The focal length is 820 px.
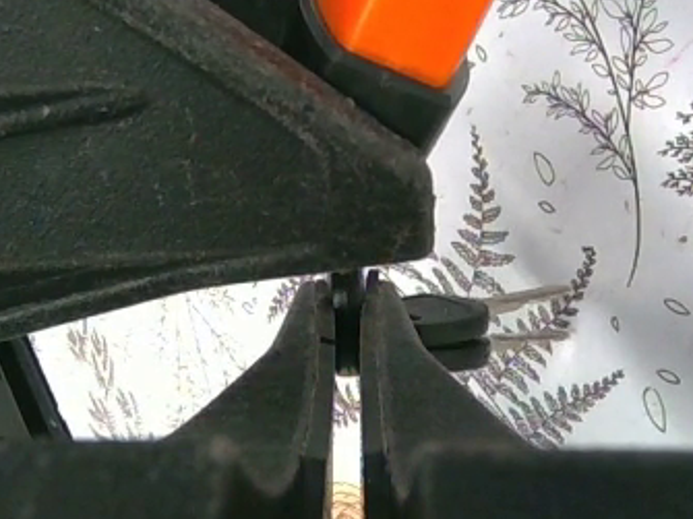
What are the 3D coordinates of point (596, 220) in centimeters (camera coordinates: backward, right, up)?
(-18.5, 5.7, 0.9)

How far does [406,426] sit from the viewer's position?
0.084 metres

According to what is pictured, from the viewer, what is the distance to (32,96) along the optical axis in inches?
3.14

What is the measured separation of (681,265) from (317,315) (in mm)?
91

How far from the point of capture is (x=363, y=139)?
0.279 feet

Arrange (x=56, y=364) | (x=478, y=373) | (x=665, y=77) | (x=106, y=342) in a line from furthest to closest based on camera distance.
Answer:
(x=56, y=364) → (x=106, y=342) → (x=478, y=373) → (x=665, y=77)

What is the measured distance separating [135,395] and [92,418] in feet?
0.114

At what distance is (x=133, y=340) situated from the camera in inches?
12.43

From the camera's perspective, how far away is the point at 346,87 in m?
0.088

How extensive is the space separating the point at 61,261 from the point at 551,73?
13.3 cm

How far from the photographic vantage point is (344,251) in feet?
0.304

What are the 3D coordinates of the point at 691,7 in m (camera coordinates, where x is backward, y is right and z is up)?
(-0.165, 0.073, 0.053)

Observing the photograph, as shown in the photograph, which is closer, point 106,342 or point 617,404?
point 617,404

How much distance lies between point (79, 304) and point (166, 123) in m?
0.023

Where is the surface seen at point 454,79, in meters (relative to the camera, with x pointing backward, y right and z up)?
(-0.092, 0.012, 0.021)

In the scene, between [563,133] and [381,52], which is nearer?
[381,52]

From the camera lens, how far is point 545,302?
196 millimetres

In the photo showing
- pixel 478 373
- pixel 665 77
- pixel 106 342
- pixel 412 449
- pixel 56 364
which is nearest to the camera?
pixel 412 449

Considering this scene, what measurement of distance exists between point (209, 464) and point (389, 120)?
60 millimetres

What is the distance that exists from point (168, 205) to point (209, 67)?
0.017 m

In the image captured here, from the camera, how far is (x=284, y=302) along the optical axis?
0.257m

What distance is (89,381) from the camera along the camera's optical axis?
0.339m
